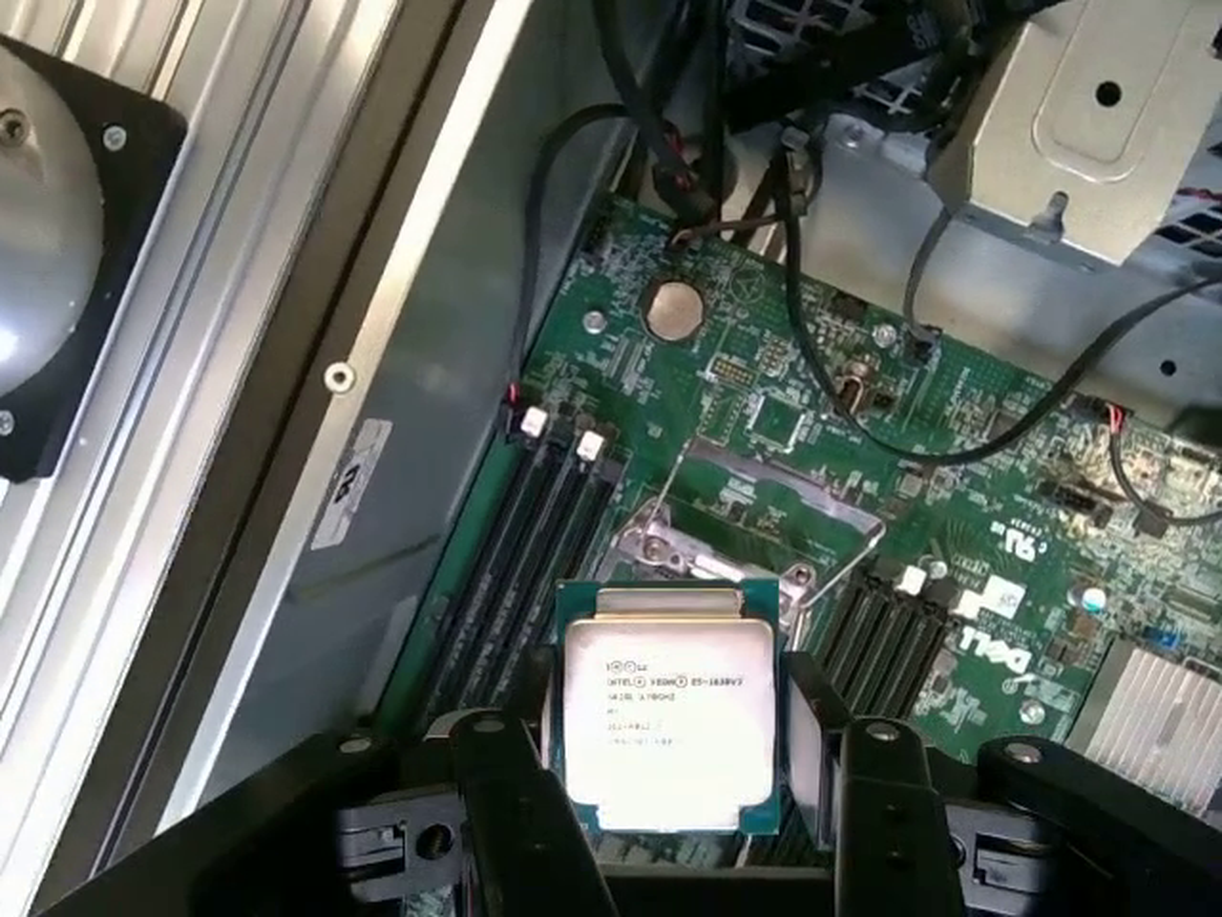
With x growing to the right, is centre_x minus the green motherboard at (x=1033, y=526)'s x less than zero?
Yes.
Which side edge of the image, right or left, would the green motherboard at (x=1033, y=526) reach first if pushed sideways along the shortest route out?
Right.
